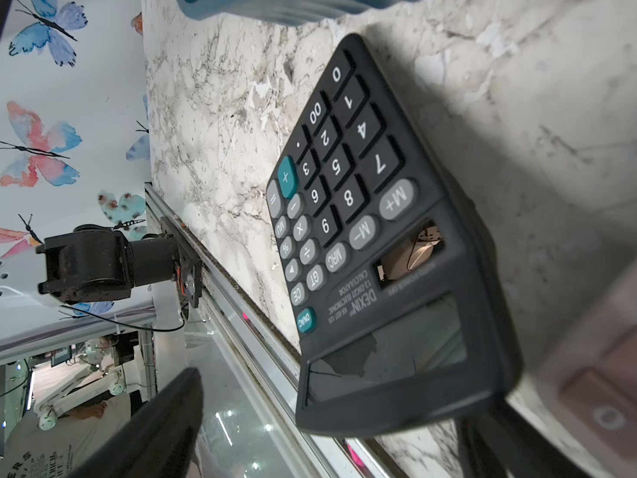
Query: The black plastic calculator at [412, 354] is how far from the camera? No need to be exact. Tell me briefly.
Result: Close to 9 cm.
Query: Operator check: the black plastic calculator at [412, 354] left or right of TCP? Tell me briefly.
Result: right
